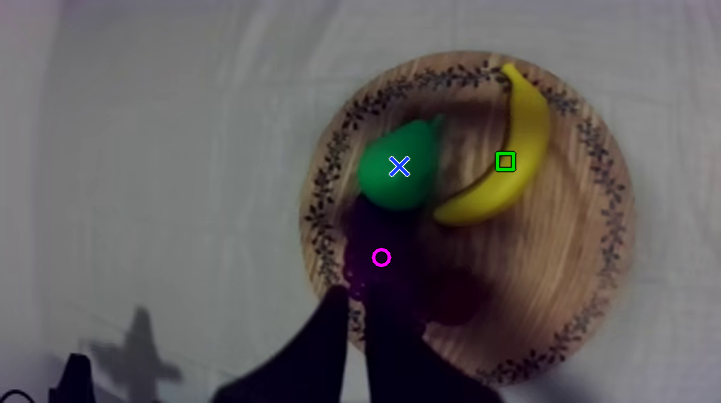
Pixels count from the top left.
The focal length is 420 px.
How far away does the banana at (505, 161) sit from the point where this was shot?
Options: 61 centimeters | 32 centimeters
32 centimeters

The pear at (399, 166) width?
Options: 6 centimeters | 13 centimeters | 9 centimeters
6 centimeters

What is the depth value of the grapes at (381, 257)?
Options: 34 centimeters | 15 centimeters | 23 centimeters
34 centimeters

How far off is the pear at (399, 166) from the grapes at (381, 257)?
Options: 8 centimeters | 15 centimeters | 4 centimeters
8 centimeters

